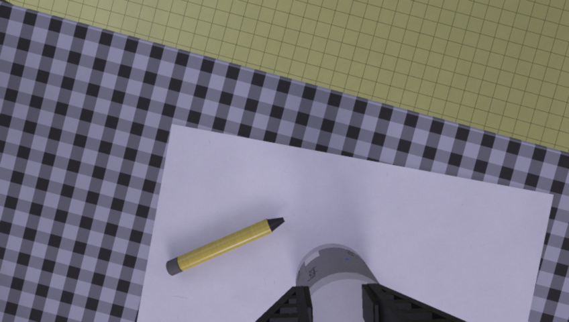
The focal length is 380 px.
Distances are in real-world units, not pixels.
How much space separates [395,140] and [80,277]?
323mm

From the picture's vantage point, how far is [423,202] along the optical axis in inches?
13.94

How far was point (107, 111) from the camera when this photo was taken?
35.7cm

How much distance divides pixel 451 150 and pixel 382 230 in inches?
3.87

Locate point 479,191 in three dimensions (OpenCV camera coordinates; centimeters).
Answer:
(18.1, 2.8, 35.3)

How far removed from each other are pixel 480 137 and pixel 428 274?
13.6 centimetres

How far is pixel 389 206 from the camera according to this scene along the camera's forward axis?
35.5 cm

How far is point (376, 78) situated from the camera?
1.11m

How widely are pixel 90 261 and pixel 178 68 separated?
0.656 feet

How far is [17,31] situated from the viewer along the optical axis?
356 millimetres

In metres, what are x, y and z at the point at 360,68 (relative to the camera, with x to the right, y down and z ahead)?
(0.222, -0.269, 1.113)

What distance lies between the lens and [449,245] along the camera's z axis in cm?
35.5

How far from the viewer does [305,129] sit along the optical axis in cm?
35.5

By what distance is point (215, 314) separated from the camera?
0.36m
